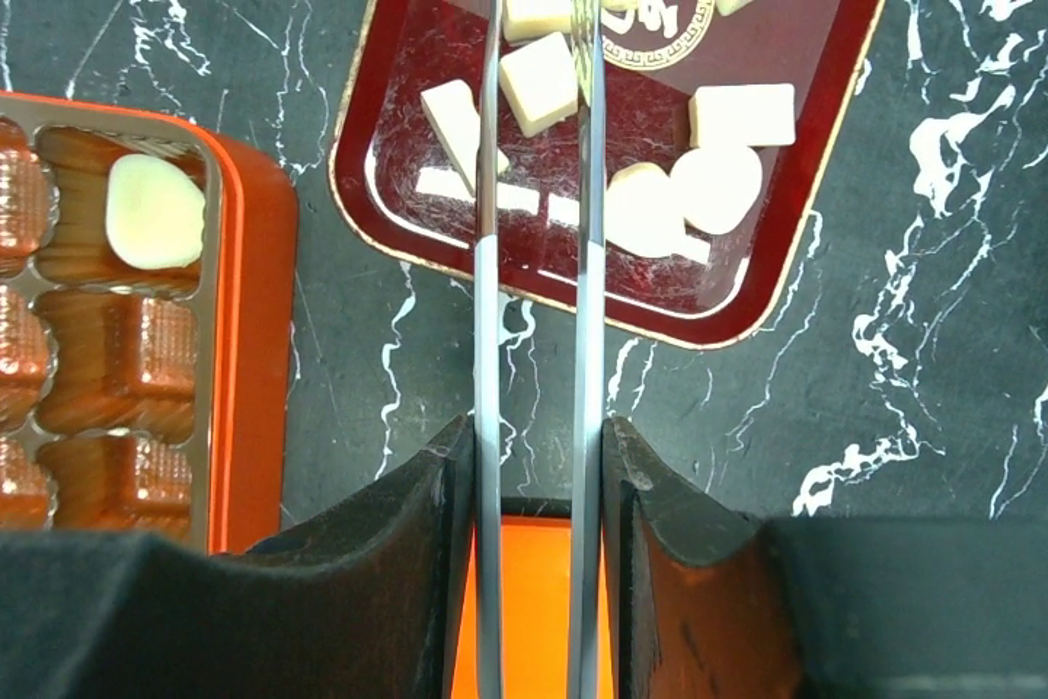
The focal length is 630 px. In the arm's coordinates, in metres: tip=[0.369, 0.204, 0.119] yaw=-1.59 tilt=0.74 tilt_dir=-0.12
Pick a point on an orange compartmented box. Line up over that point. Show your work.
Orange compartmented box: at (122, 379)
Spot straight below the gripper: (525, 366)
Gap right in the image: about -0.136 m
Gap up in the image: about 0.002 m
Image right, in the arm's axes = (cos(yaw), sin(yaw)) = (cos(-1.59), sin(-1.59)) = (-0.019, -1.000)
Image up, in the arm's axes = (-sin(yaw), cos(yaw)) = (1.000, -0.019)
Move = gap right * image right + gap up * image up = -0.136 * (-0.019, -1.000) + 0.002 * (1.000, -0.019) = (0.005, 0.136) m
Goal = tip + move = (0.369, 0.204) + (0.005, 0.136) = (0.374, 0.340) m
Length of the move = sqrt(0.005^2 + 0.136^2) = 0.136 m
Already lined up (within 0.02 m)? 0.136 >= 0.02, so no
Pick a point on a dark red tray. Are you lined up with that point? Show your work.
Dark red tray: at (795, 42)
Spot straight below the gripper: (525, 366)
Gap right in the image: about 0.105 m
Gap up in the image: about 0.123 m
Image right, in the arm's axes = (cos(yaw), sin(yaw)) = (cos(-1.59), sin(-1.59)) = (-0.019, -1.000)
Image up, in the arm's axes = (-sin(yaw), cos(yaw)) = (1.000, -0.019)
Move = gap right * image right + gap up * image up = 0.105 * (-0.019, -1.000) + 0.123 * (1.000, -0.019) = (0.121, -0.107) m
Goal = tip + move = (0.369, 0.204) + (0.121, -0.107) = (0.490, 0.097) m
Length of the move = sqrt(0.121^2 + (-0.107)^2) = 0.162 m
Lined up (within 0.02 m)? 0.162 >= 0.02, so no
